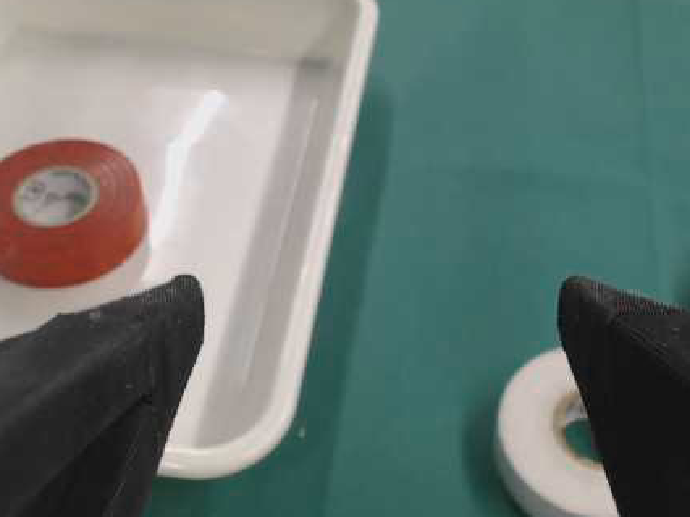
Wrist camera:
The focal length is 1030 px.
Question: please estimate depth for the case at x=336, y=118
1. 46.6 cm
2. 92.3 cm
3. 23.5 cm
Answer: 1

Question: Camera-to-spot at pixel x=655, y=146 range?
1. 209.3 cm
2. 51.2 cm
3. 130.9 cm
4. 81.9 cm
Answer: 2

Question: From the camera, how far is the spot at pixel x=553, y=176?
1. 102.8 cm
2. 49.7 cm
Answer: 2

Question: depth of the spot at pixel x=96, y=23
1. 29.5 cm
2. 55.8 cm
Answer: 2

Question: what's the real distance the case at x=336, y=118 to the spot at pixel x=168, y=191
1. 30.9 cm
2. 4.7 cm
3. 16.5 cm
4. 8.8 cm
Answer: 4

